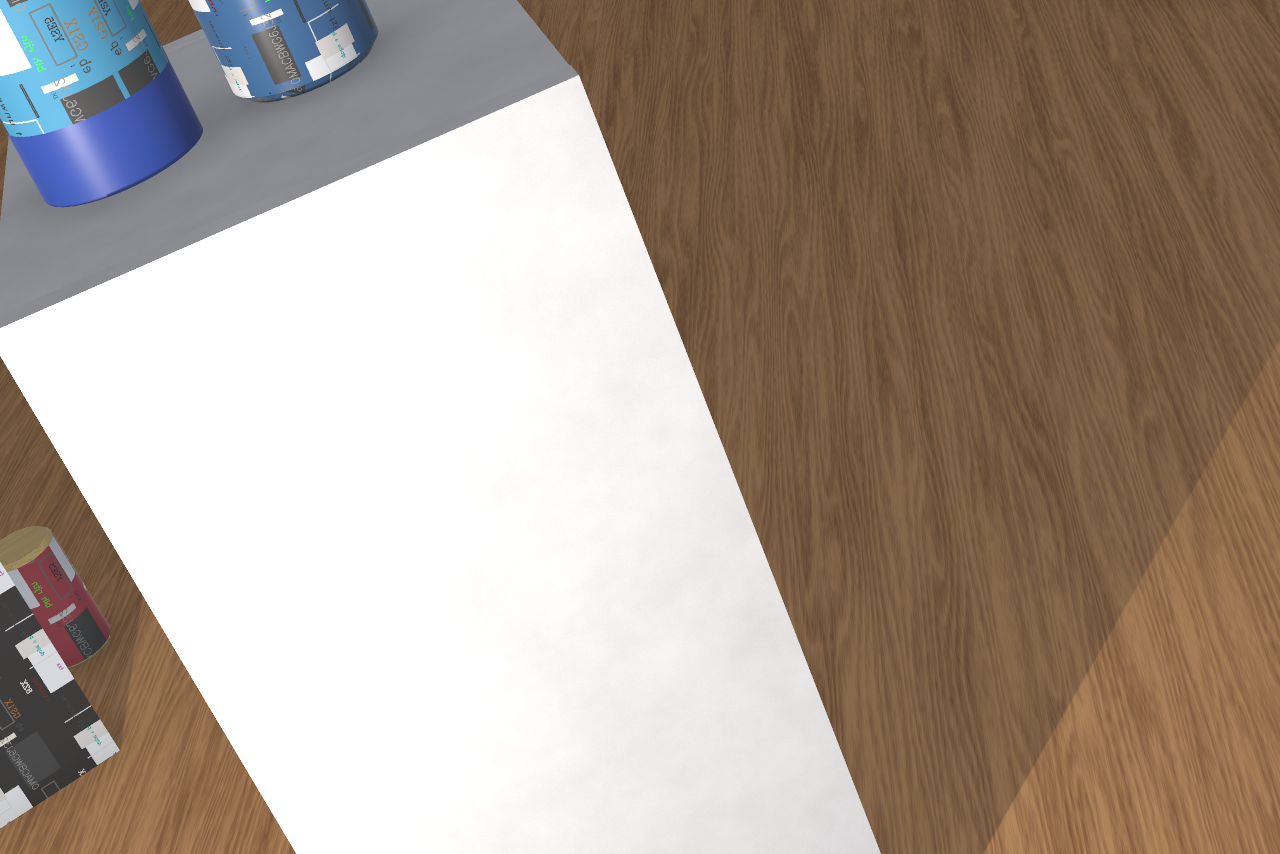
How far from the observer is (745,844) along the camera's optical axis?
1.11m

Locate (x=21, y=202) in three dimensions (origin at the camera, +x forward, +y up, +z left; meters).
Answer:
(1.016, 0.115, 0.317)

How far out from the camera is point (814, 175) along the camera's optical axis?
2132 mm

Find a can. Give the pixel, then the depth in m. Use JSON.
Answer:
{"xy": [55, 594], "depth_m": 1.764}

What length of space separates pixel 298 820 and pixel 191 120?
36.3 cm

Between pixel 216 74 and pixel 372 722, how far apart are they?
0.37 metres

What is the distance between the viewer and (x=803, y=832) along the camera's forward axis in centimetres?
111.3

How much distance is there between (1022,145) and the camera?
6.636ft

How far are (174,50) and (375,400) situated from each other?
0.34 meters

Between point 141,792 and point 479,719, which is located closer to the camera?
point 479,719

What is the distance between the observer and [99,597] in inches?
74.61

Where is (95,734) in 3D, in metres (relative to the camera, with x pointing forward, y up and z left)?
(1.645, -0.256, 0.453)

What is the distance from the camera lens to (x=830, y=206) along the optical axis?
2.06 metres

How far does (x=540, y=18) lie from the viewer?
2894mm

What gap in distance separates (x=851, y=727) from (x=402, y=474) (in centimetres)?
52.7

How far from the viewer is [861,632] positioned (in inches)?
57.29

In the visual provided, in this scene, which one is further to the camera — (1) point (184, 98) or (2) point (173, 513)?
(1) point (184, 98)

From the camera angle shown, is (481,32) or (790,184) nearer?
(481,32)
